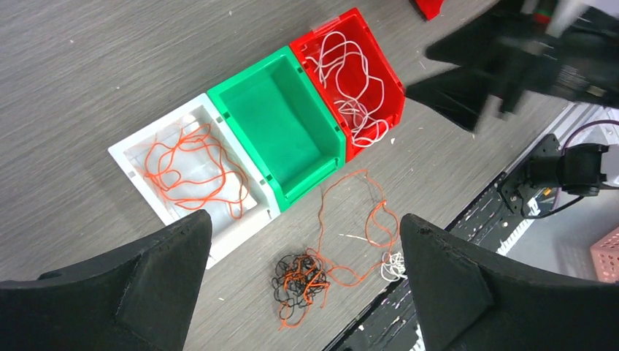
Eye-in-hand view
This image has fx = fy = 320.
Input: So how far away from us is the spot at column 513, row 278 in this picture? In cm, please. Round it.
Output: approximately 7 cm
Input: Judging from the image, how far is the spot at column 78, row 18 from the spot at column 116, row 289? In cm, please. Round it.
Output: approximately 45 cm
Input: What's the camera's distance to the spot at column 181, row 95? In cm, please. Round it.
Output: approximately 43 cm
